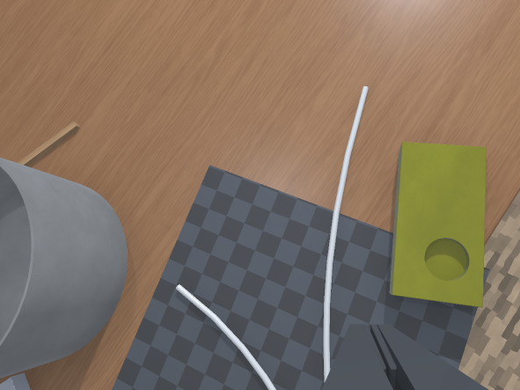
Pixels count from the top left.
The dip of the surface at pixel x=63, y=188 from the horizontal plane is 89°.
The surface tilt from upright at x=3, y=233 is 90°.
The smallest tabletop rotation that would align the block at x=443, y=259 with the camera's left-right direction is 82°.
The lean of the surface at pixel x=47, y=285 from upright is 0°.
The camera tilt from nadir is 17°.
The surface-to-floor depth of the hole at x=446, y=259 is 0.010 m.
